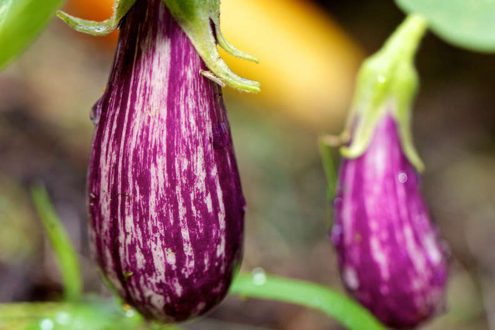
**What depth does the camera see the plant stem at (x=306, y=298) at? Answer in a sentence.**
Looking through the camera, the plant stem at (x=306, y=298) is about 35 centimeters away.

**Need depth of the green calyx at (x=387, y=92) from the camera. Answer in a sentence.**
The picture puts the green calyx at (x=387, y=92) at a depth of 35 centimeters.

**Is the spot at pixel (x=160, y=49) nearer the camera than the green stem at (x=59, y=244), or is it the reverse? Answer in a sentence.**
When the spot at pixel (x=160, y=49) and the green stem at (x=59, y=244) are compared by distance to the camera, the closer is the spot at pixel (x=160, y=49).

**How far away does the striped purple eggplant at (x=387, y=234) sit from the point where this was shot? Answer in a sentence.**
In camera coordinates, the striped purple eggplant at (x=387, y=234) has a depth of 34 centimeters.

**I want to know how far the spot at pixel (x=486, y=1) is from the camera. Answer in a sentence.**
The camera is separated from the spot at pixel (x=486, y=1) by 33 centimeters.

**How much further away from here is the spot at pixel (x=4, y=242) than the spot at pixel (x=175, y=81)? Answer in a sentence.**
Along the optical axis, the spot at pixel (x=4, y=242) is offset behind the spot at pixel (x=175, y=81) by 21 centimeters.

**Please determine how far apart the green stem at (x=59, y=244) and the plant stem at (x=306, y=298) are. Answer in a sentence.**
The straight-line distance between the green stem at (x=59, y=244) and the plant stem at (x=306, y=298) is 11 centimeters.

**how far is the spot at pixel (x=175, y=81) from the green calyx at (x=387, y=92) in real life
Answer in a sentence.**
Between the green calyx at (x=387, y=92) and the spot at pixel (x=175, y=81), the distance is 12 centimeters.

